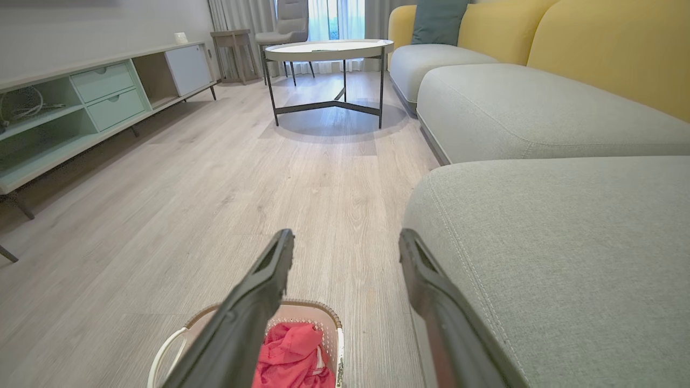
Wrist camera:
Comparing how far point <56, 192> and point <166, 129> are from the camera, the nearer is point <56, 192>.
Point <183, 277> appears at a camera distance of 76 centimeters.
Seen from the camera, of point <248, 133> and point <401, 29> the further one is point <401, 29>.
